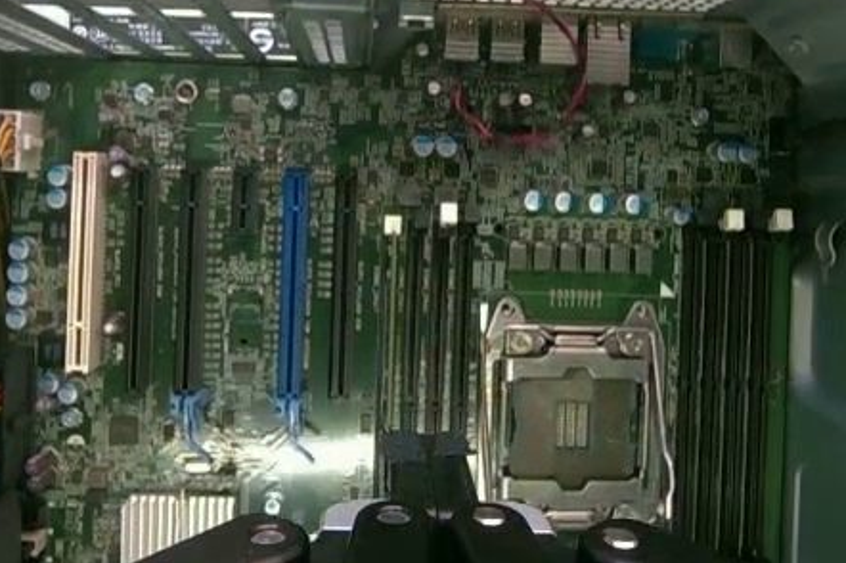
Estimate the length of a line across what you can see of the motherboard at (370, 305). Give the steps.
Physical size ≈ 27.8 cm
Edges: (8, 328), (690, 286)
Size in pixels = √((690 - 8)² + (328 - 286)²) = 683 px
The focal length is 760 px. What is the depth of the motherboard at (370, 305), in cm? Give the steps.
Distance = focal length × physical size / size in pixels = 760 × 27.8 / 683 = 30.9 cm
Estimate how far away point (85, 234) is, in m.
0.295
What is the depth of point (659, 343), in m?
0.313
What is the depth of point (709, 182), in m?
0.316
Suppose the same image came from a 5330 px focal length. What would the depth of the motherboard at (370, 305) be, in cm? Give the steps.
Distance = focal length × physical size / size in pixels = 5330 × 27.8 / 683 = 216.9 cm
